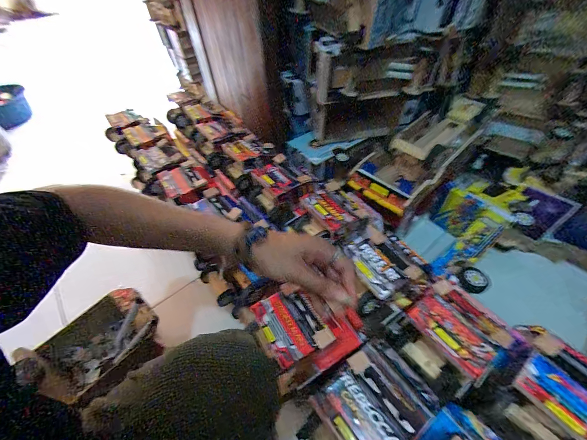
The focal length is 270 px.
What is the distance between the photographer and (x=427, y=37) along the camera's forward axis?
23.19 inches

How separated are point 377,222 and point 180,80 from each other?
134.5 centimetres

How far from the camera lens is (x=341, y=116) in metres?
0.724

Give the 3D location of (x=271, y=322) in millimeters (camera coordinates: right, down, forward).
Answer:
(-31, 146, 382)

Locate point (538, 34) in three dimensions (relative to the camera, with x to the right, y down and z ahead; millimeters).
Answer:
(599, -454, 659)

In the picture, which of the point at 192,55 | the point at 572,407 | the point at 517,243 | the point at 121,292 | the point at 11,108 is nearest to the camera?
the point at 572,407

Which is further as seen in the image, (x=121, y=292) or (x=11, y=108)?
(x=11, y=108)

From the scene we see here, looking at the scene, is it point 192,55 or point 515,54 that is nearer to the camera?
point 515,54

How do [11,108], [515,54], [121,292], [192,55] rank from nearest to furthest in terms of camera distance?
1. [121,292]
2. [515,54]
3. [192,55]
4. [11,108]

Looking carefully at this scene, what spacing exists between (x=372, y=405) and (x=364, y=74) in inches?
25.52

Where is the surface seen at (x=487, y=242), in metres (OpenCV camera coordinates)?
(0.464, 0.053, 0.647)

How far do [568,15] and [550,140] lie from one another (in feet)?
0.940

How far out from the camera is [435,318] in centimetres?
37.5

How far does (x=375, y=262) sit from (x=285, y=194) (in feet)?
0.782

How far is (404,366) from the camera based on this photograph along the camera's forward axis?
1.267ft

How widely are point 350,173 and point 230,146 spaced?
30.2 cm

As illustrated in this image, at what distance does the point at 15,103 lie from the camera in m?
1.378

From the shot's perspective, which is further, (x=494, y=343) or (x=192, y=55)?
(x=192, y=55)

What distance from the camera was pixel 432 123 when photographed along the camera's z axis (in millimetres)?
751

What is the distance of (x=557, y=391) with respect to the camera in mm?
313

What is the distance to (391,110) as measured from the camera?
72.1cm

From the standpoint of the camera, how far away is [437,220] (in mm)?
834

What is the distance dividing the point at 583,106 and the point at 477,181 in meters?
0.278
